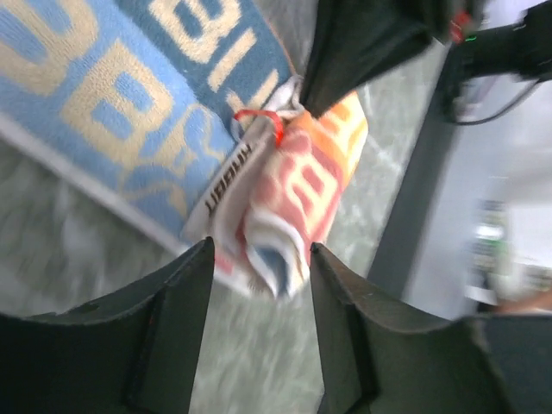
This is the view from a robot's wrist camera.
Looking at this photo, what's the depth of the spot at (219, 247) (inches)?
7.0
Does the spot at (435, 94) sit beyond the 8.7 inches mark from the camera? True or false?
True
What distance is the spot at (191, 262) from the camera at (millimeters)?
113
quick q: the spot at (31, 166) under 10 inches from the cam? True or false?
True
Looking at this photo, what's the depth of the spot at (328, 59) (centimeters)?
17.8
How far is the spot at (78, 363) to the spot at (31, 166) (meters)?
0.102
